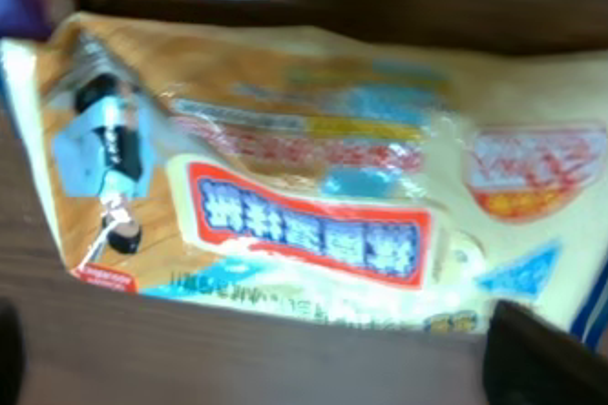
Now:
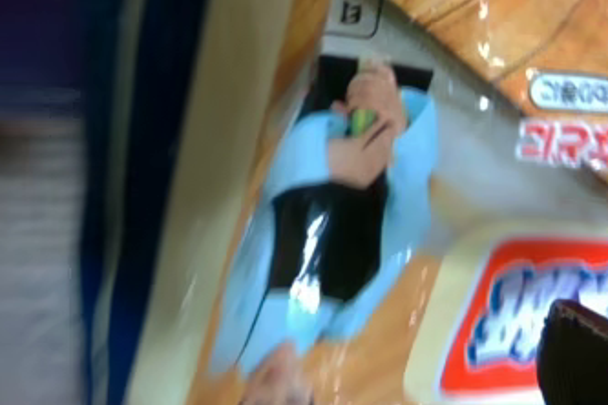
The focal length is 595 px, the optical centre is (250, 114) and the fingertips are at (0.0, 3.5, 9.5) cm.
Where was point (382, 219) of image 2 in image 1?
[139, 147]
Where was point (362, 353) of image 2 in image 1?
[153, 206]
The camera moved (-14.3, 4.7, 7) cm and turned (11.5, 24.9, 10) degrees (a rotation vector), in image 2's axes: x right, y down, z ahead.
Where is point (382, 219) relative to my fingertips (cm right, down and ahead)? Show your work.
Match in image 1: (139, 147)
Lens distortion: small
With the camera's turn undone = (139, 147) rotated by (-11.5, -24.9, -10) degrees = (-163, 342)
Shift in x = -163 - 382 = -545 px
Pixels from centre = -163 - 250 = -413 px
Depth = (focal length * move right - pixels from centre * move ahead) / shift = (595 * (-14.3) - (-413) * 7) / (-545) = (-8508.5 - (-2891)) / (-545) = -5617.5 / (-545) = 10.3 cm
Right of the camera = (x - centre x) * depth / focal length = (382 - 250) * 10.3 / 595 = 2.3 cm
Down from the camera = (y - centre y) * depth / focal length = (219 - 114) * 10.3 / 595 = 1.8 cm
Offset = (right, down, depth) - fingertips = (2.3, 1.8, 10.3) - (0.0, 3.5, 9.5) = (2.3, -1.7, 0.8) cm
Between the fingers? maybe
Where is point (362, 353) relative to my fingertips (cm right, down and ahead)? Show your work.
Match in image 1: (153, 206)
Lens distortion: small
With the camera's turn undone = (153, 206) rotated by (-11.5, -24.9, -10) degrees = (-134, 413)
Shift in x = -134 - 362 = -496 px
Pixels from centre = -134 - 250 = -384 px
Depth = (focal length * move right - pixels from centre * move ahead) / shift = (595 * (-14.3) - (-384) * 7) / (-496) = (-8508.5 - (-2688)) / (-496) = -5820.5 / (-496) = 11.7 cm
Right of the camera = (x - centre x) * depth / focal length = (362 - 250) * 11.7 / 595 = 2.2 cm
Down from the camera = (y - centre y) * depth / focal length = (353 - 114) * 11.7 / 595 = 4.7 cm
Offset = (right, down, depth) - fingertips = (2.2, 4.7, 11.7) - (0.0, 3.5, 9.5) = (2.2, 1.2, 2.2) cm
Between the fingers? no
